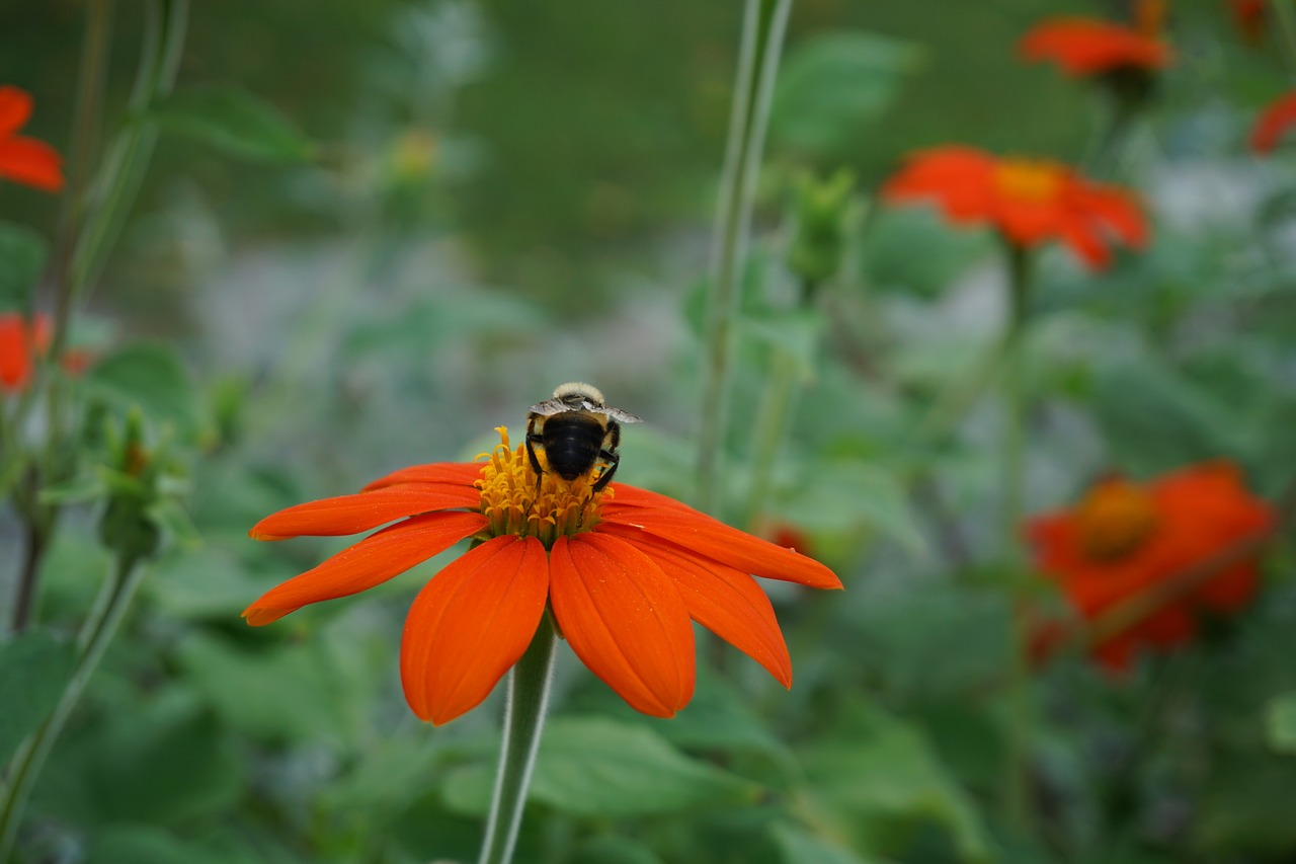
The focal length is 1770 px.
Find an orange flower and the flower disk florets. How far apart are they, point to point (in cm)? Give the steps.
Orange flower: at (535, 567), depth ~ 23.3 cm
Flower disk florets: at (535, 495), depth ~ 25.1 cm
Offset across the image ~ 0.9 cm
Depth offset = 25.1 - 23.3 = 1.8 cm
Total distance = sqrt(offset across the image**2 + depth offset**2) = sqrt(0.9**2 + 1.8**2) = 2.0 cm
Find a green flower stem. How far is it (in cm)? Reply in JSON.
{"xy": [1013, 544], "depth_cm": 46.7}
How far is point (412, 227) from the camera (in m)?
0.581
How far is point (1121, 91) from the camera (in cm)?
48.0
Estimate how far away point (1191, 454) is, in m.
0.508
